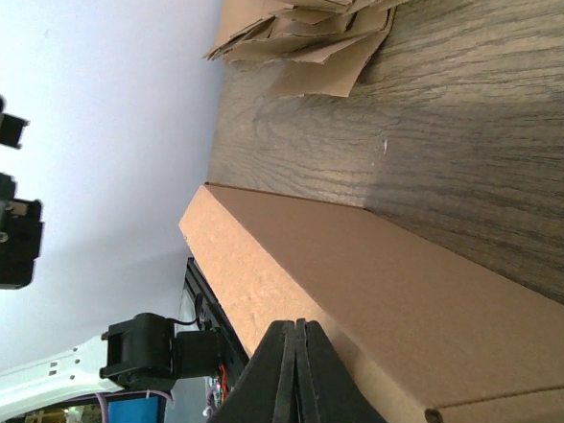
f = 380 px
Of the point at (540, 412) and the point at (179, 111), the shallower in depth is the point at (540, 412).
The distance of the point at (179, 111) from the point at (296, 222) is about 632 mm.
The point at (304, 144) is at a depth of 397 mm.
